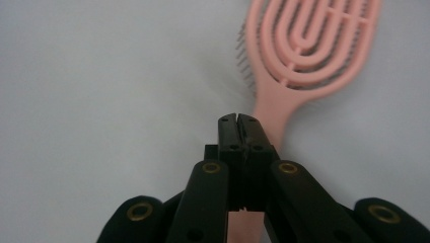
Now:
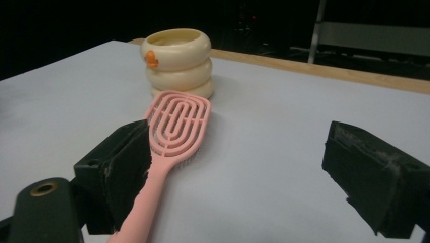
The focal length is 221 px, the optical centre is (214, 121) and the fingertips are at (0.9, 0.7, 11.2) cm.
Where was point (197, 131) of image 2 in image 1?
[354, 43]
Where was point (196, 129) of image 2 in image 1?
[352, 38]
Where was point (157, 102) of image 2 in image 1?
out of view
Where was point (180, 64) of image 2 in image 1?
out of view
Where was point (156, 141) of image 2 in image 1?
[272, 49]
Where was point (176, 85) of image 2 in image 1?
out of view
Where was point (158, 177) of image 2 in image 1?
[275, 126]
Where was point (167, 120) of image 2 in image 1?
[297, 9]
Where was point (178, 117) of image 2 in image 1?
[318, 6]
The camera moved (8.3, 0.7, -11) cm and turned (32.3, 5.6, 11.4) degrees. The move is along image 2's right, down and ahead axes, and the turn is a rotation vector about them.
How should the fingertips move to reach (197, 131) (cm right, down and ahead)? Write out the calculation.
In image 1: (354, 43)
Lens distortion: small
Corrected for the turn = (354, 43) rotated by (-32.3, -5.6, -11.4) degrees = (314, 150)
Shift in x = 314 - 197 = 117 px
Pixels from centre = 314 - 214 = 100 px
Depth = (focal length · move right - pixels from centre · move ahead) / shift = (221 · 8.3 - 100 · (-11)) / 117 = (1834.3 - (-1100)) / 117 = 2934.3 / 117 = 25.1 cm
Right of the camera = (x - centre x) · depth / focal length = (197 - 214) · 25.1 / 221 = -1.9 cm
Down from the camera = (y - centre y) · depth / focal length = (131 - 121) · 25.1 / 221 = 1.1 cm
Offset = (right, down, depth) - fingertips = (-1.9, 1.1, 25.1) - (0.9, 0.7, 11.2) = (-2.8, 0.4, 13.9) cm
If I closed now, would that point be between the fingertips? no
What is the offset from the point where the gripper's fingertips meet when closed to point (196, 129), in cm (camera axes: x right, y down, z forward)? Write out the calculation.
In image 1: (352, 38)
Lens distortion: small
Corrected for the turn = (352, 38) rotated by (-32.3, -5.6, -11.4) degrees = (310, 146)
Shift in x = 310 - 196 = 114 px
Pixels from centre = 310 - 214 = 96 px
Depth = (focal length · move right - pixels from centre · move ahead) / shift = (221 · 8.3 - 96 · (-11)) / 114 = (1834.3 - (-1056)) / 114 = 2890.3 / 114 = 25.4 cm
Right of the camera = (x - centre x) · depth / focal length = (196 - 214) · 25.4 / 221 = -2.1 cm
Down from the camera = (y - centre y) · depth / focal length = (129 - 121) · 25.4 / 221 = 0.9 cm
Offset = (right, down, depth) - fingertips = (-2.1, 0.9, 25.4) - (0.9, 0.7, 11.2) = (-3.0, 0.2, 14.2) cm
If I closed now, would that point be between the fingertips? no
